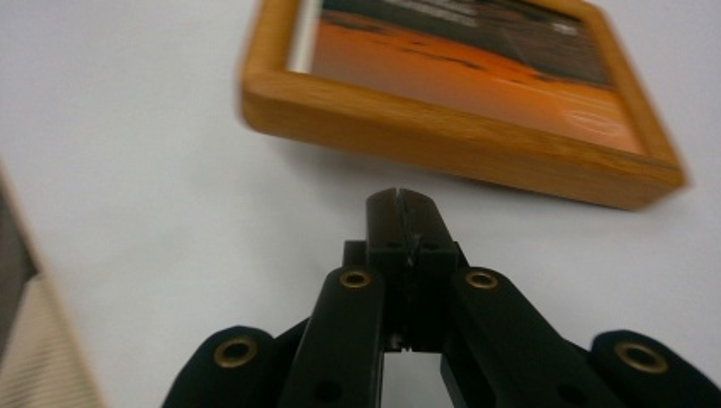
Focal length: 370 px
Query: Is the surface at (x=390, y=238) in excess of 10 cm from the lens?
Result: nope
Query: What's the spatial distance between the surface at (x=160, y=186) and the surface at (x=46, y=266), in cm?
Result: ~5 cm
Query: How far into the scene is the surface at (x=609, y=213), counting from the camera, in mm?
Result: ~171 mm
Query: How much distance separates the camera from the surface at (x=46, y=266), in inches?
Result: ~6 in
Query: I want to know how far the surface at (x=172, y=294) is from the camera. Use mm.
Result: ~135 mm
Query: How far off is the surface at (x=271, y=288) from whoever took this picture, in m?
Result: ~0.14 m
